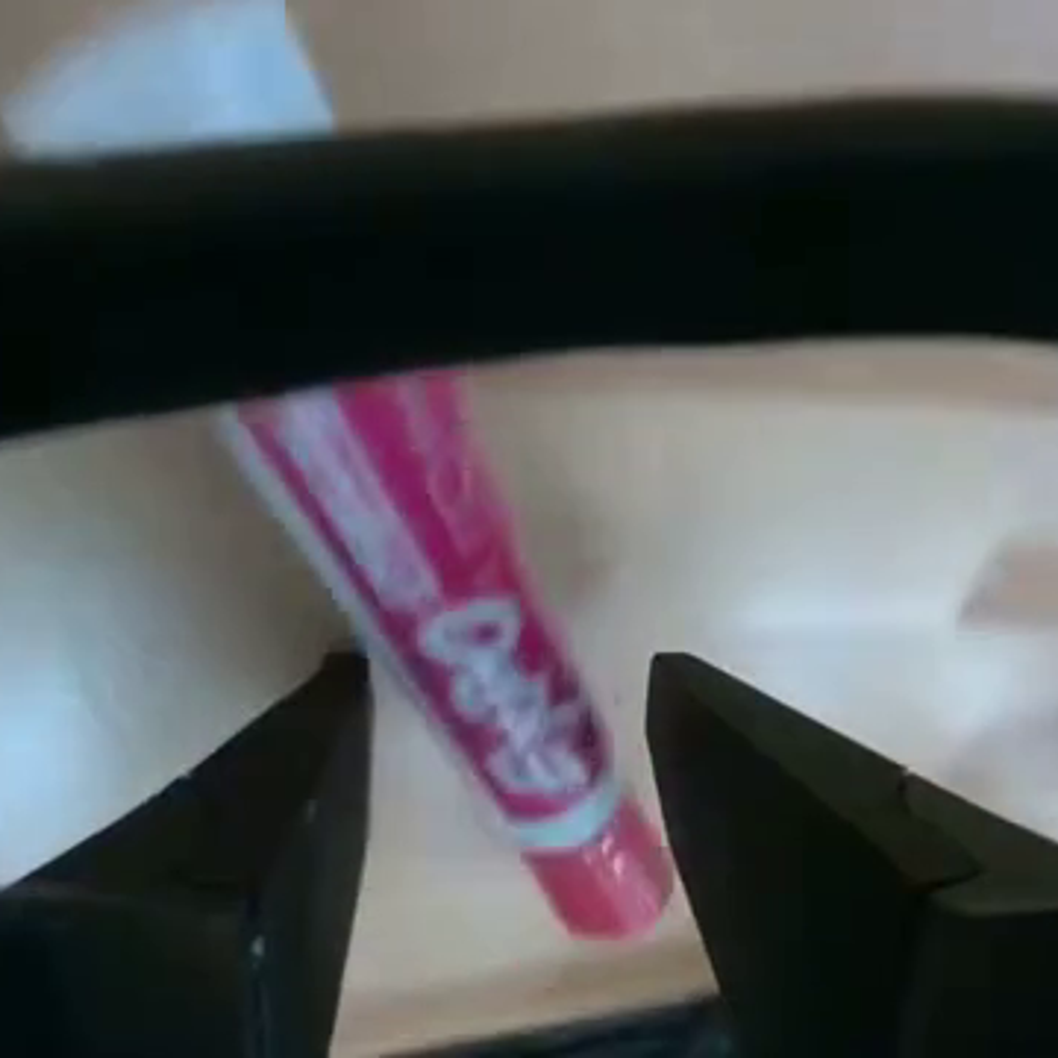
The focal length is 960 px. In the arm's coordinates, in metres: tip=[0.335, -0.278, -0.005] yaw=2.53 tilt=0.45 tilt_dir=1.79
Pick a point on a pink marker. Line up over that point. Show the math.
Pink marker: pixel (442, 606)
Spot straight below the gripper: (520, 703)
Offset right in the picture: about -0.013 m
Offset up in the picture: about 0.025 m
Picture right, in the arm's axes = (cos(yaw), sin(yaw)) = (cos(2.53), sin(2.53)) = (-0.819, 0.574)
Picture up, in the arm's axes = (-sin(yaw), cos(yaw)) = (-0.574, -0.819)
Move = offset right * picture right + offset up * picture up = -0.013 * (-0.819, 0.574) + 0.025 * (-0.574, -0.819) = (-0.004, -0.028) m
Goal = tip + move = (0.335, -0.278) + (-0.004, -0.028) = (0.331, -0.306) m
Distance to move = sqrt((-0.004)^2 + (-0.028)^2) = 0.028 m
Lined up before the move (within 0.02 m)? 0.028 >= 0.02, so no
